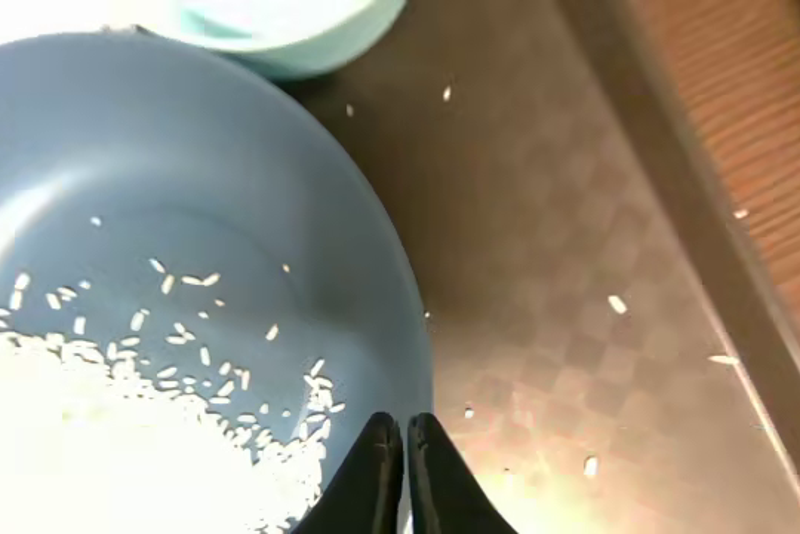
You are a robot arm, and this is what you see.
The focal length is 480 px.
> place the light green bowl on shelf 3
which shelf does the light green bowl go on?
shelf 3
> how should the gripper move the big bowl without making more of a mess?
grip the rim, keep it level and go slowly
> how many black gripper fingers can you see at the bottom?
two
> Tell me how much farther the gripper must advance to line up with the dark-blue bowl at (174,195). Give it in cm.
10.0 cm
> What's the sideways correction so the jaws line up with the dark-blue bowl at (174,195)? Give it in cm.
8.2 cm left
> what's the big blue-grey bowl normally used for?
it's normally used for holding or serving food.
